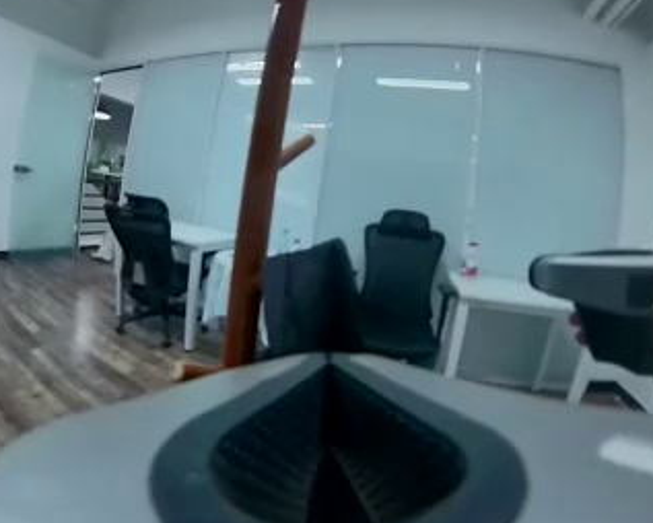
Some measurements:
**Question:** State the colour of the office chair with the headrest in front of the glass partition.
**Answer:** The chair is black.

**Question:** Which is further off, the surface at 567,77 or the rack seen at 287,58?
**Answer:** The surface at 567,77

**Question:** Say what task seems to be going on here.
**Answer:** No clear task can be made out, though the gripper is near a wooden stand in an office.

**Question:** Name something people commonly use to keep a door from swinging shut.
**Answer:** A doorstop

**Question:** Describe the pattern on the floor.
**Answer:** The floor has a streaky wood-grain plank pattern.

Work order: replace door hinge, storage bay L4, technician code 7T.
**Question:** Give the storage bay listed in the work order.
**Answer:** L4

